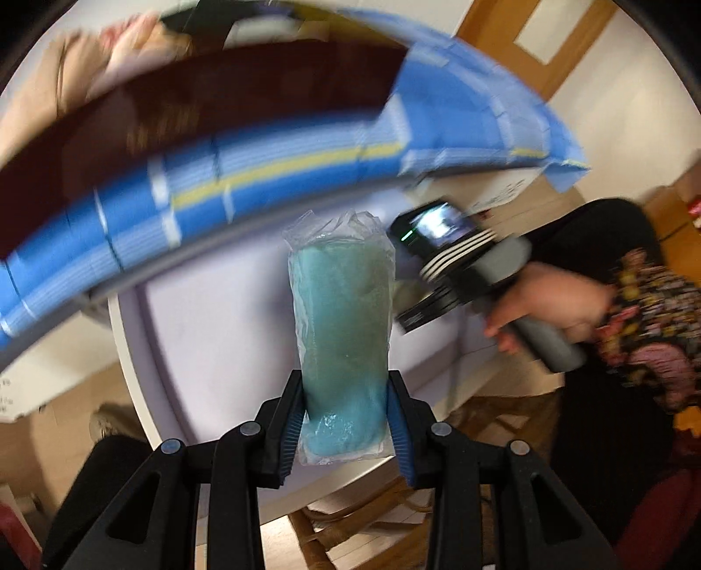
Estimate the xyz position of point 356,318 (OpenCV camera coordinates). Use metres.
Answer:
(0.004, 0.005, 0.094)

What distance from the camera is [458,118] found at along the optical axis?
0.207 m

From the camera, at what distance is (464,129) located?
218 millimetres

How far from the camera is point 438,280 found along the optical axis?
8.96 inches

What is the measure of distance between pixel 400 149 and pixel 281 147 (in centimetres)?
10.6

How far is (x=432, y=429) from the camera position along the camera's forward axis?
7.1 centimetres

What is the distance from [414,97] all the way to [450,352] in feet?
1.121

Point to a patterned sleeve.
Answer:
[653,307]

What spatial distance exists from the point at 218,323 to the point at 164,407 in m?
0.132

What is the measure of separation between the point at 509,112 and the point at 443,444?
403mm

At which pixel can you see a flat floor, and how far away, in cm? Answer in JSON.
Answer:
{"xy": [219, 325], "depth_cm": 32.4}

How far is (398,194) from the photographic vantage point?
41.0cm

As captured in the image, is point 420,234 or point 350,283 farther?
point 420,234

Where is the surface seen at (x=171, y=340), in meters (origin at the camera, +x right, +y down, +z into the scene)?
(-0.228, 0.049, 0.300)

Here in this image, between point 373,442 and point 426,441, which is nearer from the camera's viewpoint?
point 426,441

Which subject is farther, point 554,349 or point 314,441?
point 554,349

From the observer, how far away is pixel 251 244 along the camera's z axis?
0.370 m

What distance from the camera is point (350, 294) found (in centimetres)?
9.3

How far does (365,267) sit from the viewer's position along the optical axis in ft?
0.298
